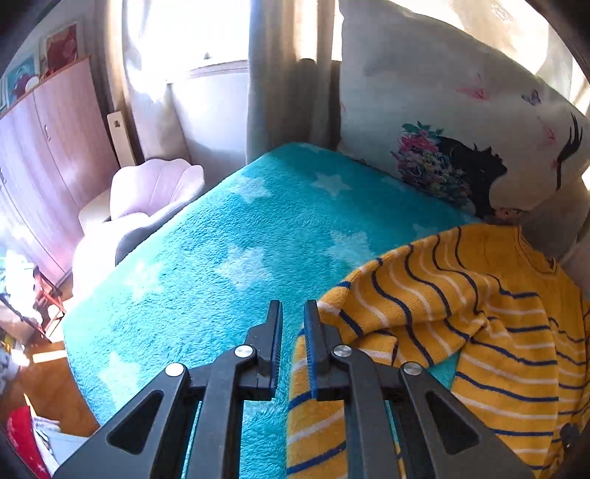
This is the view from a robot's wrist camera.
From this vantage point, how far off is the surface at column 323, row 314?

About 5.8 inches

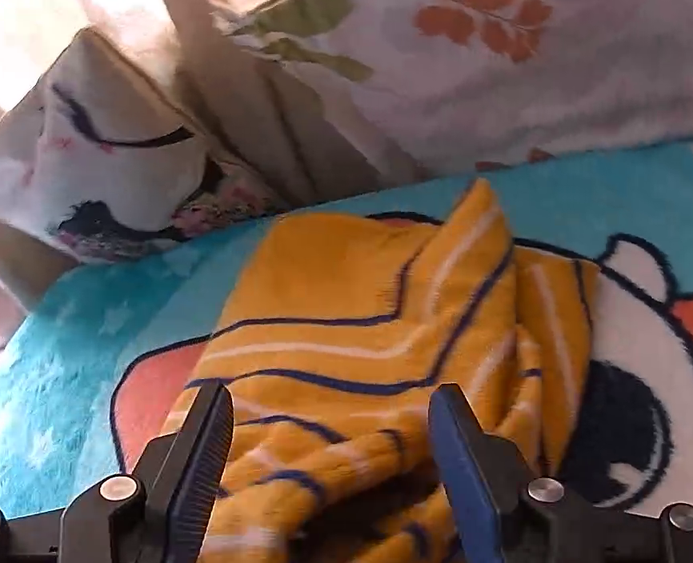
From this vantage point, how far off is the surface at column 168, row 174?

About 16.7 inches

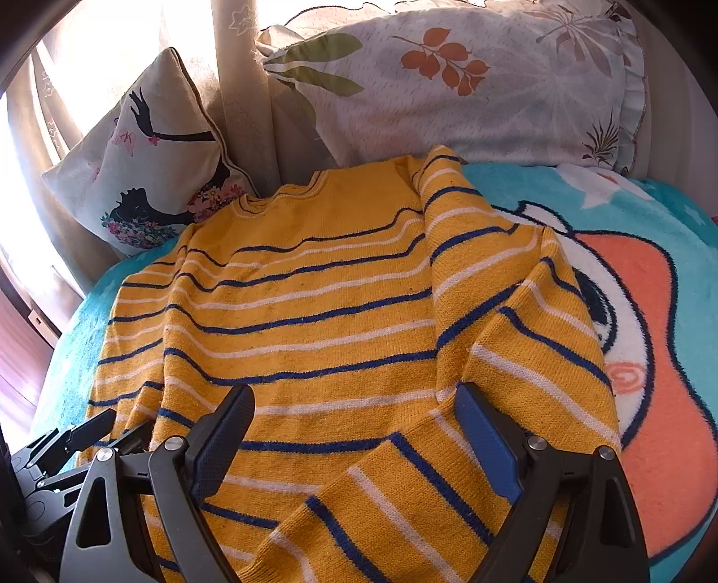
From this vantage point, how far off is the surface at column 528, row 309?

About 4.2 inches

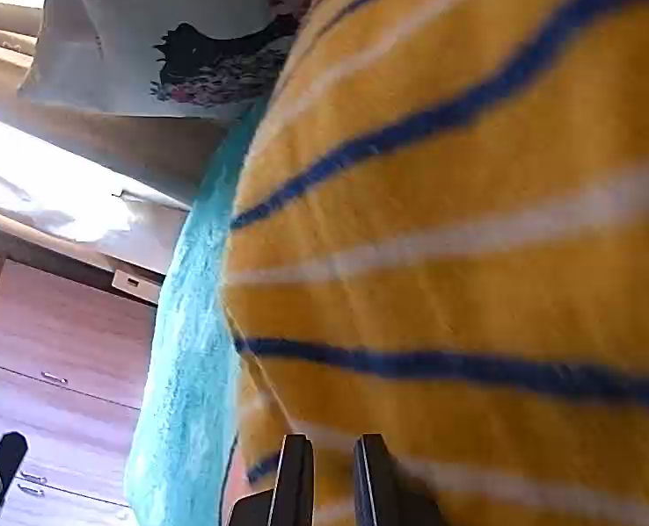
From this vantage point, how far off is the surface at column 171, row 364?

About 21.1 inches

